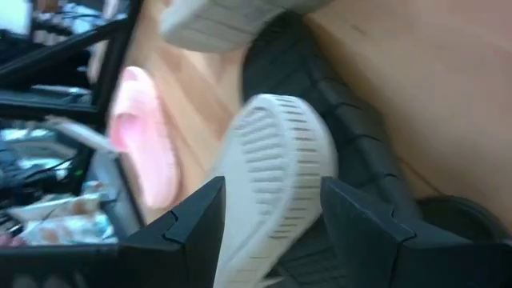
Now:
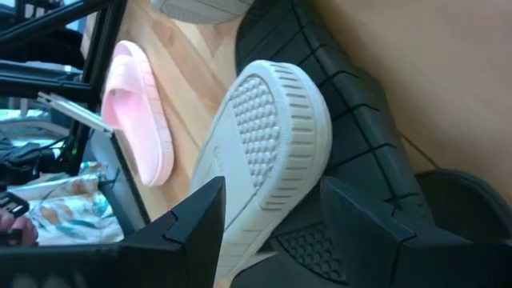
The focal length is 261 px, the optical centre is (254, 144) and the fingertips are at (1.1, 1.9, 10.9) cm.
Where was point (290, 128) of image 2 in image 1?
[296, 160]
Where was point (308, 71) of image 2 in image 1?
[311, 102]
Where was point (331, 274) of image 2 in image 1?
out of view
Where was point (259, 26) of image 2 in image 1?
[264, 57]
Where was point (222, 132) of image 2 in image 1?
[228, 158]
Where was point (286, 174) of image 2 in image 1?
[292, 204]
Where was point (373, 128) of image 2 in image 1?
[375, 158]
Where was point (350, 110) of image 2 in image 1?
[353, 141]
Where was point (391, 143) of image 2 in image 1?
[393, 173]
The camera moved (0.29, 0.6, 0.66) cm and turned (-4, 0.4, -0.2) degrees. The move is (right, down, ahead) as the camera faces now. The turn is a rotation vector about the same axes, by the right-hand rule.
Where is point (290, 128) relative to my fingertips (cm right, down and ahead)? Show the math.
In image 1: (296, 160)
Lens distortion: small
Corrected for the turn = (296, 160) rotated by (4, -0.4, 0.2) degrees = (294, 142)
Parallax in y = 142 − 128 = 14 px
Pixels from centre = 142 − 144 = -2 px
Depth = (focal length × move down − pixels from centre × move ahead) ÷ parallax = (261 × 0.6 − (-2) × 0.66) ÷ 14 = (156.6 − (-1.32)) ÷ 14 = 157.92 ÷ 14 = 11.3 cm
Right of the camera = (x − centre x) × depth ÷ focal length = (290 − 254) × 11.3 ÷ 261 = 1.6 cm
Down from the camera = (y − centre y) × depth ÷ focal length = (128 − 144) × 11.3 ÷ 261 = -0.7 cm
Offset = (right, down, depth) − fingertips = (1.6, -0.7, 11.3) − (1.1, 1.9, 10.9) = (0.5, -2.6, 0.4) cm
Between the fingers? no
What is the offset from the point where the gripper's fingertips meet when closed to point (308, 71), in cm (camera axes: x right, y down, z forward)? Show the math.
In image 1: (311, 102)
Lens distortion: small
Corrected for the turn = (311, 102) rotated by (4, -0.4, 0.2) degrees = (310, 83)
Parallax in y = 83 − 71 = 12 px
Pixels from centre = 83 − 144 = -61 px
Depth = (focal length × move down − pixels from centre × move ahead) ÷ parallax = (261 × 0.6 − (-61) × 0.66) ÷ 12 = (156.6 − (-40.26)) ÷ 12 = 196.86 ÷ 12 = 16.4 cm
Right of the camera = (x − centre x) × depth ÷ focal length = (308 − 254) × 16.4 ÷ 261 = 3.4 cm
Down from the camera = (y − centre y) × depth ÷ focal length = (71 − 144) × 16.4 ÷ 261 = -4.6 cm
Offset = (right, down, depth) − fingertips = (3.4, -4.6, 16.4) − (1.1, 1.9, 10.9) = (2.3, -6.5, 5.5) cm
Between the fingers? no
